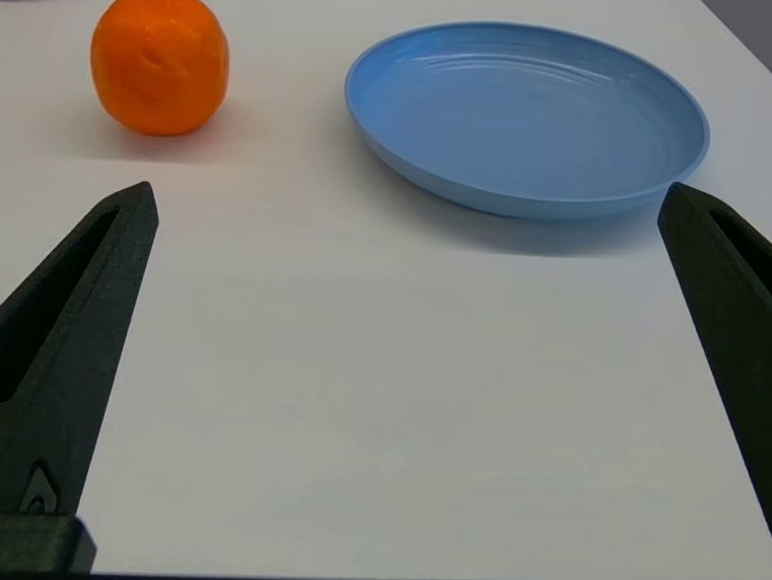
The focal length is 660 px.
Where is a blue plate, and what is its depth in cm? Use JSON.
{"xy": [527, 117], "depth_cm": 40.0}
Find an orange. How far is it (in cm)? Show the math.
Pixel: (160, 61)
Endpoints: (90, 62), (228, 62)
Size in pixels = 228 - 90 = 138 px
Physical size ≈ 7.2 cm
Distance = focal length × physical size / size in pixels = 660 × 7.2 / 138 = 34.4 cm
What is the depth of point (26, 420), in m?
0.077
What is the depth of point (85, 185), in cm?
35.2
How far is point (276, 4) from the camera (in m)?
0.534
